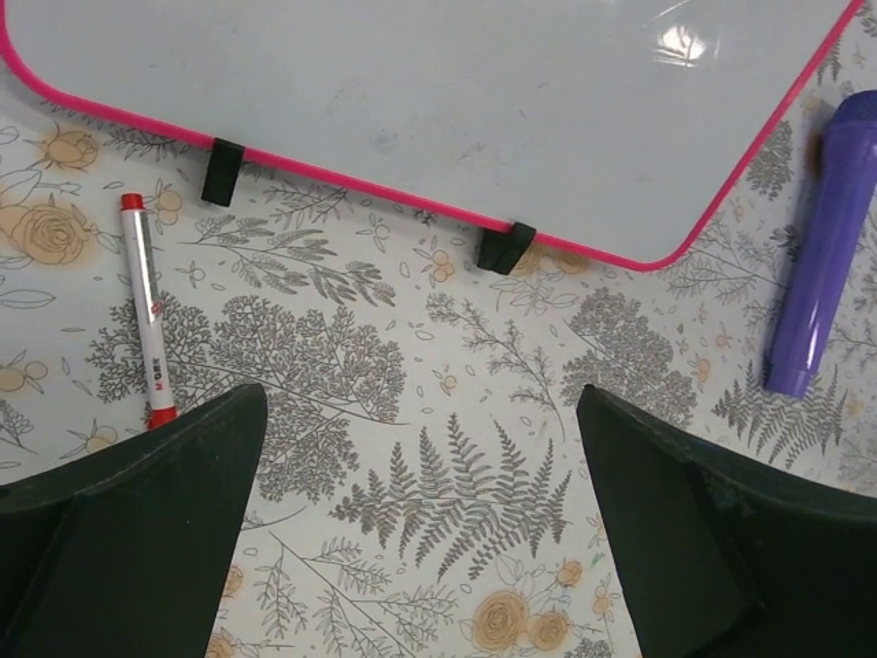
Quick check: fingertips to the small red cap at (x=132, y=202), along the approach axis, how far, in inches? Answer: roughly 4.7 in
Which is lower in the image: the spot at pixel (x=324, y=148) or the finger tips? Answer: the finger tips
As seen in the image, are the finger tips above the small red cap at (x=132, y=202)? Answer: nope
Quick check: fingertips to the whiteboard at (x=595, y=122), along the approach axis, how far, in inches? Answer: roughly 6.6 in
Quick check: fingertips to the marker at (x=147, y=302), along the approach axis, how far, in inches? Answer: roughly 3.4 in
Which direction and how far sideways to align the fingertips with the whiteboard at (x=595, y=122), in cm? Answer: right: 8.3 cm
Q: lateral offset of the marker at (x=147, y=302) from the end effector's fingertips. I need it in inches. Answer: left: 5.1 in
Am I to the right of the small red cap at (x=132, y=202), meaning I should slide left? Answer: yep
